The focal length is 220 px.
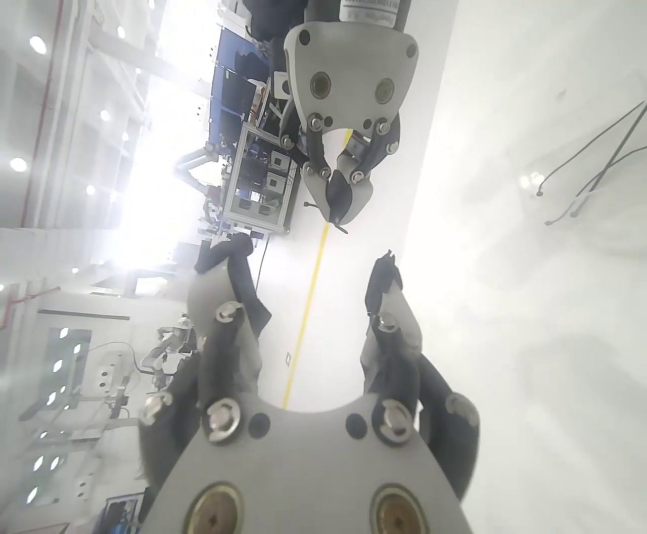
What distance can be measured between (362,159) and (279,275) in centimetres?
327.7

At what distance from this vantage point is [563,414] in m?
0.212

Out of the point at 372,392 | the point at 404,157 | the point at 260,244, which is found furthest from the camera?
the point at 260,244

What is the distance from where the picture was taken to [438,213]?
1.239ft

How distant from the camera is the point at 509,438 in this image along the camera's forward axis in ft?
0.795

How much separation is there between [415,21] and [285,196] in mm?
2069

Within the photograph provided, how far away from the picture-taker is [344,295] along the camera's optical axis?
174.7 centimetres

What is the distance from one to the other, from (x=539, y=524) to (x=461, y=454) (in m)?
0.297

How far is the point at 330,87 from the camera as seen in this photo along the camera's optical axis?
0.431 feet

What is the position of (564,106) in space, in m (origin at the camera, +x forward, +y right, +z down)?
(0.255, 0.287, -0.179)

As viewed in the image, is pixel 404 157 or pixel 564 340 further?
pixel 404 157

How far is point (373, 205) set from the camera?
1.653 meters

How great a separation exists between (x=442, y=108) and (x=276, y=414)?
0.538 meters

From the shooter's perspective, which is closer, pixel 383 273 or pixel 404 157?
pixel 383 273

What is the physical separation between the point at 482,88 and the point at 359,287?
1330 mm

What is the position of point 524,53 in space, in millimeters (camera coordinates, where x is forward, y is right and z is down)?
(304, 288, -285)

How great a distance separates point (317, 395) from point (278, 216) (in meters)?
2.331

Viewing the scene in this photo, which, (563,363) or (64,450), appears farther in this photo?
(64,450)

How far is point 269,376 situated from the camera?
2.892 meters

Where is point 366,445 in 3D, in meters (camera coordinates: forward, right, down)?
(0.056, 0.014, 0.045)

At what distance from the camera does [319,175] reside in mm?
167

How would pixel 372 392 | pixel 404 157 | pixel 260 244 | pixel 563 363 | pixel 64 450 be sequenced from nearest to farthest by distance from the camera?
1. pixel 372 392
2. pixel 563 363
3. pixel 404 157
4. pixel 64 450
5. pixel 260 244

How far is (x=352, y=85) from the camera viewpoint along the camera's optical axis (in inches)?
5.18
